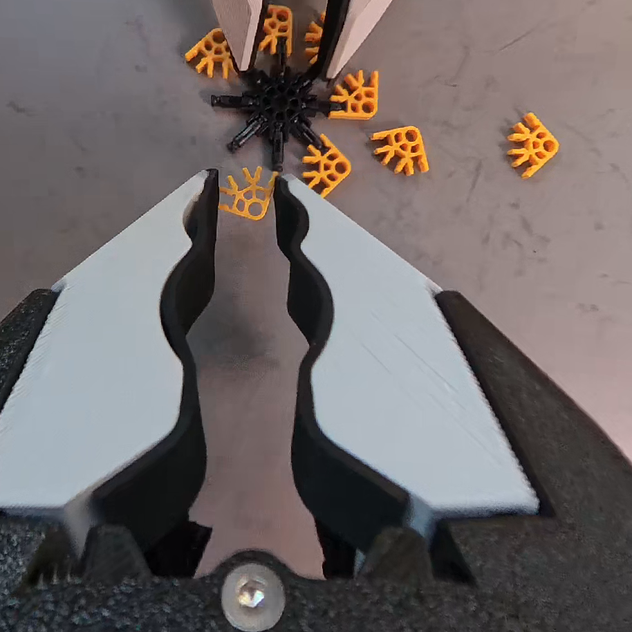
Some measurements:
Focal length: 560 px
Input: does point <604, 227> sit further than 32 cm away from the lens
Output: Nope.
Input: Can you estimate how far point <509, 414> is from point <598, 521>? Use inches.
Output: About 0.6 in.
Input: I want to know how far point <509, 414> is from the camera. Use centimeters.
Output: About 8.1 cm.
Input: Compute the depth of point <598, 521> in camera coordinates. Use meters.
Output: About 0.071 m.
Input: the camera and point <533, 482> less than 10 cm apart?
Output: Yep.
